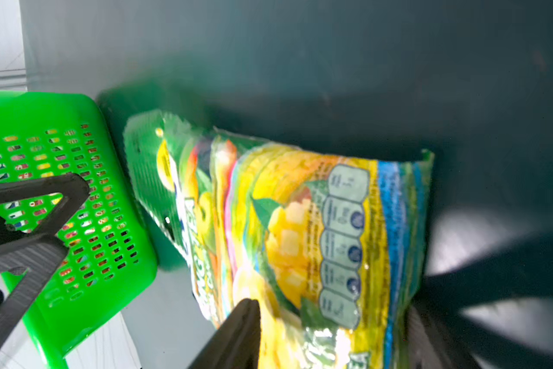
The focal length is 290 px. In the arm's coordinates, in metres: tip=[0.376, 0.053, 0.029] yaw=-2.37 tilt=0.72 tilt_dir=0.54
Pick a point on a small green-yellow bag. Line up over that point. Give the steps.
Small green-yellow bag: pixel (308, 222)
Where the gripper would land: (334, 323)
Offset right in the image ≈ -0.005 m
Offset up in the image ≈ 0.036 m
Image right, in the arm's axes = (cos(yaw), sin(yaw)) = (cos(-2.37), sin(-2.37)) = (-0.717, -0.697)
Image up, in the arm's axes = (-sin(yaw), cos(yaw)) = (0.697, -0.717)
Move = offset right · image right + offset up · image up = -0.005 · (-0.717, -0.697) + 0.036 · (0.697, -0.717) = (0.029, -0.022) m
Goal = tip + move = (0.376, 0.053) + (0.029, -0.022) = (0.405, 0.031) m
Distance to move = √(0.029² + (-0.022)²) = 0.036 m
Lined up before the move (within 0.02 m)? 0.036 ≥ 0.02, so no
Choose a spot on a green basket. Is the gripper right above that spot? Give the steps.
Green basket: pixel (37, 114)
Where the gripper would land: (334, 323)
Offset right in the image ≈ -0.292 m
Offset up in the image ≈ 0.031 m
Image right, in the arm's axes = (cos(yaw), sin(yaw)) = (cos(-2.37), sin(-2.37)) = (-0.717, -0.697)
Image up, in the arm's axes = (-sin(yaw), cos(yaw)) = (0.697, -0.717)
Move = offset right · image right + offset up · image up = -0.292 · (-0.717, -0.697) + 0.031 · (0.697, -0.717) = (0.231, 0.181) m
Goal = tip + move = (0.376, 0.053) + (0.231, 0.181) = (0.607, 0.234) m
Distance to move = √(0.231² + 0.181²) = 0.293 m
Lined up (within 0.02 m)? 0.293 ≥ 0.02, so no
